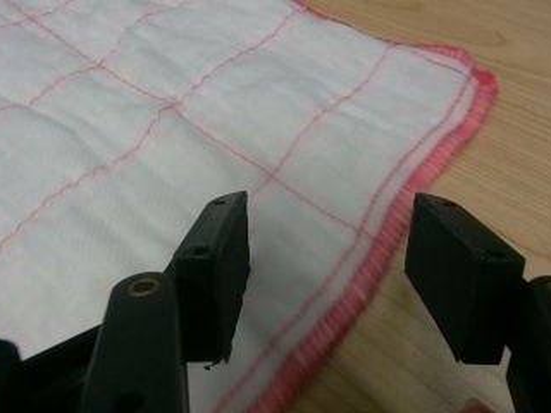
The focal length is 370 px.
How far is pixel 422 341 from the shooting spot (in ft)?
0.336

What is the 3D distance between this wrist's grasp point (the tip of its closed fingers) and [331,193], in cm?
2.1

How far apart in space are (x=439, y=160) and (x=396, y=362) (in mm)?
72

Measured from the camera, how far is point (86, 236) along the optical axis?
122mm

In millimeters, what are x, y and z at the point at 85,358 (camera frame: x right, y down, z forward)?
(-30, 24, 61)

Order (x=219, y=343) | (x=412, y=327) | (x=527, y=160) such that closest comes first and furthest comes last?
(x=219, y=343)
(x=412, y=327)
(x=527, y=160)

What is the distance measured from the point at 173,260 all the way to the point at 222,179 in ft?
0.218

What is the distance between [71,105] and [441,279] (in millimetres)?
149

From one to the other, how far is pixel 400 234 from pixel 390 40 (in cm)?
9.7

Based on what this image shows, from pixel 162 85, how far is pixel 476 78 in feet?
0.428

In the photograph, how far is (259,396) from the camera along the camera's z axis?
0.097 metres

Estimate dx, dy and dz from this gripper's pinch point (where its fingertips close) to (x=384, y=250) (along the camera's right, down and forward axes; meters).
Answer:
(0.021, 0.005, 0.004)

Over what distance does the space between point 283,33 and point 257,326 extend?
0.424 feet

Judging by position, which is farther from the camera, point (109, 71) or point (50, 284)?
point (109, 71)

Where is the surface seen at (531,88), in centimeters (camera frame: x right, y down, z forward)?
(10.6, -4.9, 14.9)

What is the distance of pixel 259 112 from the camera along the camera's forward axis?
5.77 inches

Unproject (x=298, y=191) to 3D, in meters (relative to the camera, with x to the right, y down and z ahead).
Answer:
(0.008, -0.005, 0.128)

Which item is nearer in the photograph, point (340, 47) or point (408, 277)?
point (408, 277)

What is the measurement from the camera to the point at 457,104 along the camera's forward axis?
0.146 metres

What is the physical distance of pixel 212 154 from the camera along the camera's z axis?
0.137 meters

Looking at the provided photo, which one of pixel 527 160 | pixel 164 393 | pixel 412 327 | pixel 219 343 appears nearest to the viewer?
pixel 164 393

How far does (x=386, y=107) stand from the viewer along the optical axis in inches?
5.74

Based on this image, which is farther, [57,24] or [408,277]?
[57,24]

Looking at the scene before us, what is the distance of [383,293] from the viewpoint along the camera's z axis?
0.360ft

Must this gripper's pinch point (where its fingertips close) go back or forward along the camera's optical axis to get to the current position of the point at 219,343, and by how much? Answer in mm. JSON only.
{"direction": "back", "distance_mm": 43}

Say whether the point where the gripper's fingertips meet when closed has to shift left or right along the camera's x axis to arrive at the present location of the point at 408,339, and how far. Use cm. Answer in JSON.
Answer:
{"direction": "right", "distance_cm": 2.4}

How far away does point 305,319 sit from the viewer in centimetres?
10.7
